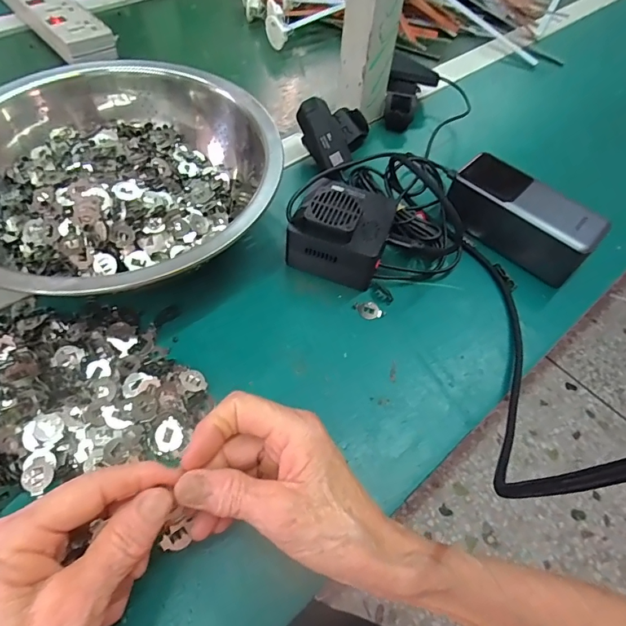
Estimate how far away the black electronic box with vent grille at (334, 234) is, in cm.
36.5
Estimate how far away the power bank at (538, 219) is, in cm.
38.5
